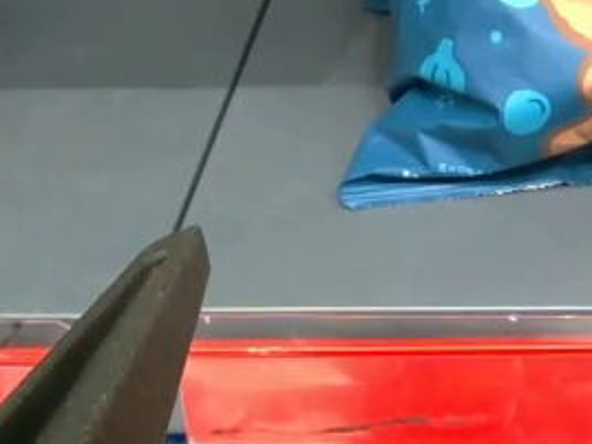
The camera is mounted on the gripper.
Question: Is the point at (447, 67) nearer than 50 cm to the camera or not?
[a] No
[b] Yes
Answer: b

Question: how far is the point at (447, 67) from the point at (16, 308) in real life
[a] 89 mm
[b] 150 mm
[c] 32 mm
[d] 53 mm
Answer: b

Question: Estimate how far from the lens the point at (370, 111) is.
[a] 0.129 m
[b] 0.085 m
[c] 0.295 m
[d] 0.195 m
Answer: c

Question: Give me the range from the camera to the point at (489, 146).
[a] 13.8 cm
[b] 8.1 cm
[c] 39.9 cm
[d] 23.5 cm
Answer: d

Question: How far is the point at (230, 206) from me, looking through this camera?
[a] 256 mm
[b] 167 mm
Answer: a

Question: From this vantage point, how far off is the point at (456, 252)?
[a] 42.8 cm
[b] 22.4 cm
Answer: b

